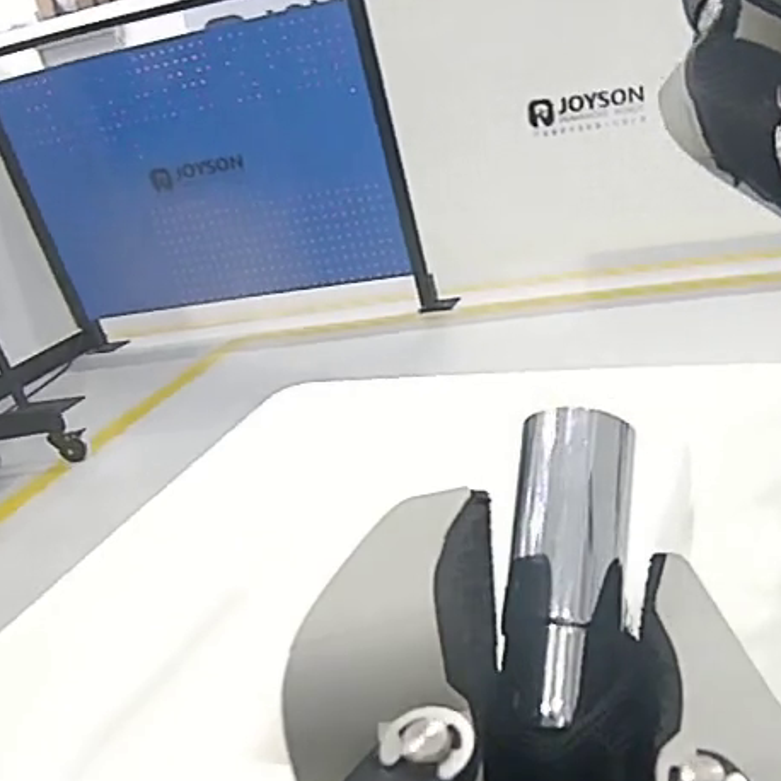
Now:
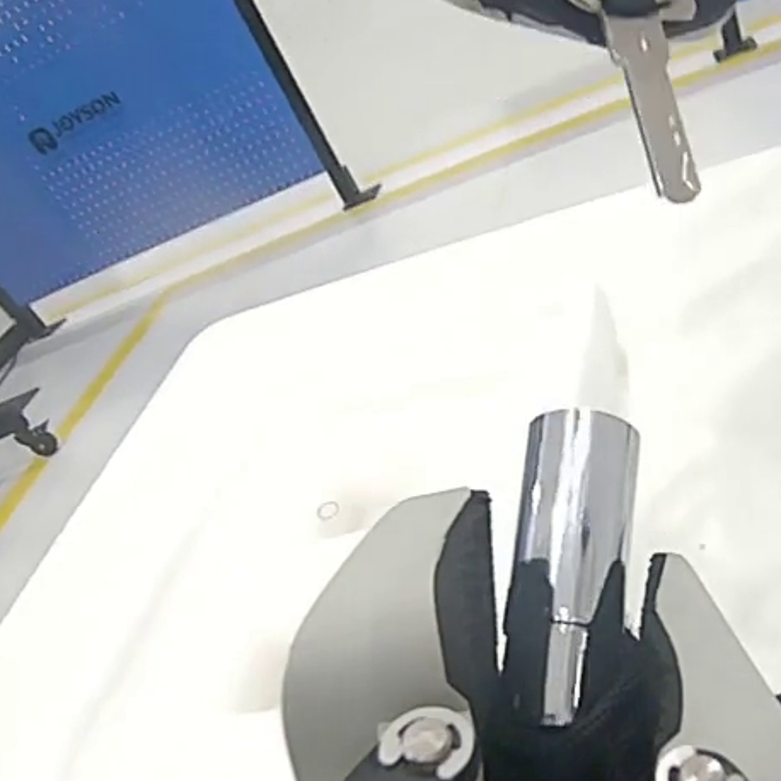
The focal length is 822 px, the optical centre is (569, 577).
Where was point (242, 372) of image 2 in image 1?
[318, 437]
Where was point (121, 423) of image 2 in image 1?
[153, 450]
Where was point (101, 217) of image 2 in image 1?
[192, 260]
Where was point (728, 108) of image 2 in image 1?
out of view
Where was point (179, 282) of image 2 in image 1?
[246, 336]
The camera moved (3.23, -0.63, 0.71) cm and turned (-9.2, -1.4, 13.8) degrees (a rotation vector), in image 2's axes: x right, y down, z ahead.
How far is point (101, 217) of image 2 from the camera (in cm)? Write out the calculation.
Same point in image 1: (192, 260)
Lens distortion: too large to triangulate
Estimated depth ≈ 304.7 cm
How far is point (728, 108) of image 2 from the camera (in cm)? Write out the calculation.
Same point in image 1: out of view, so can't triangulate
Estimated depth ≈ 235.7 cm
